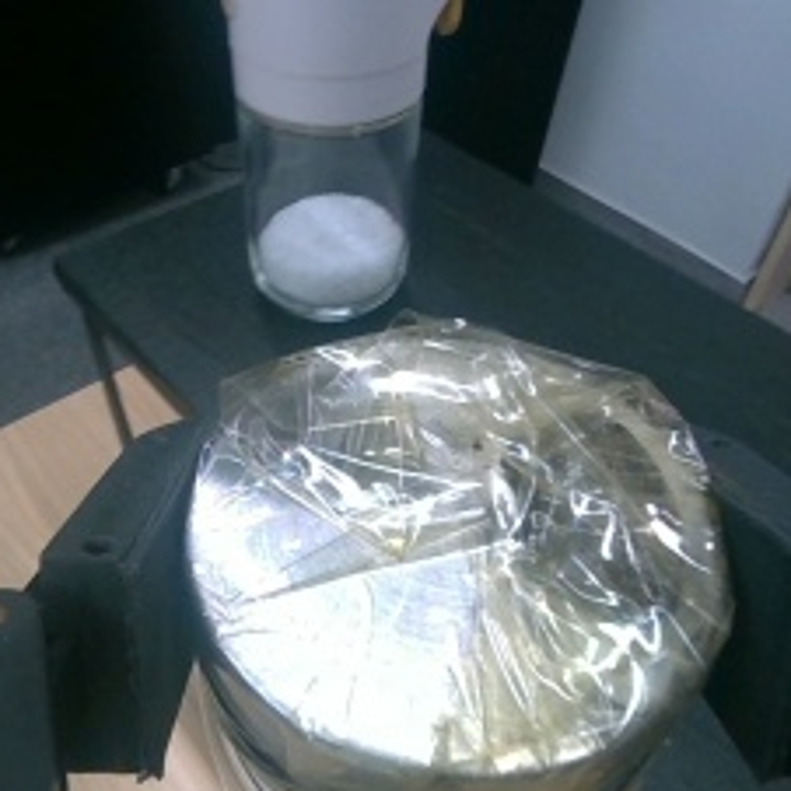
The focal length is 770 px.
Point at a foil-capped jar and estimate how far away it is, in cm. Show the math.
Position in the image: (456, 533)
Edges: (193, 574), (725, 583)
Apparent size = sqrt((725 - 193)^2 + (583 - 574)^2) = 532 px
Actual size ≈ 5.4 cm
Distance = focal length * actual size / apparent size = 770 * 5.4 / 532 = 7.8 cm
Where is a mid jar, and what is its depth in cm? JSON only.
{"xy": [327, 187], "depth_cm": 23.5}
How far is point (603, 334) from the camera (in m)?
0.303
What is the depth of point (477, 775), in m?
0.065
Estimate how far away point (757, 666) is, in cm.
7.9
